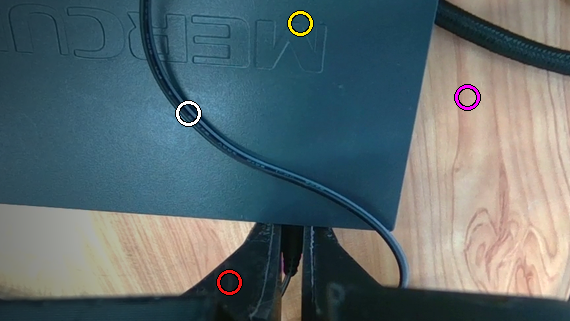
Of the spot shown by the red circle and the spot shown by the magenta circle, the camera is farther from the spot shown by the magenta circle.
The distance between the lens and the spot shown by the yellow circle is 9.7 cm.
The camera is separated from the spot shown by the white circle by 10.6 cm.
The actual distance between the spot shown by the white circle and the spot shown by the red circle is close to 4.4 cm.
